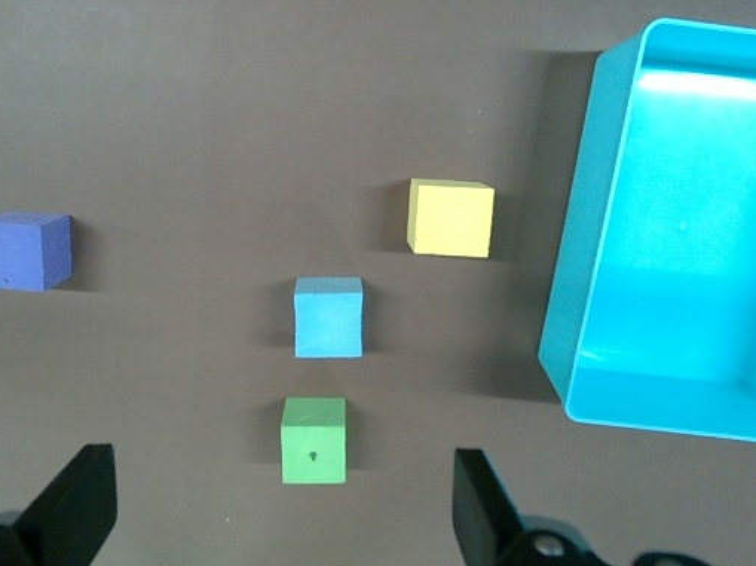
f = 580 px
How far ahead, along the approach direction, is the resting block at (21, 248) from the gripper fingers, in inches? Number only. 13.6
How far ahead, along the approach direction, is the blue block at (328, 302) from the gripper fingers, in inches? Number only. 13.4
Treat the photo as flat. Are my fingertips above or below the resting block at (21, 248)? below
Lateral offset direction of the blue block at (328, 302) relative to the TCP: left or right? right
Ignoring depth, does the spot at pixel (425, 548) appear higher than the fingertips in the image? no
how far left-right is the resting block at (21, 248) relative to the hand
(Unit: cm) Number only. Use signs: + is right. -25.4
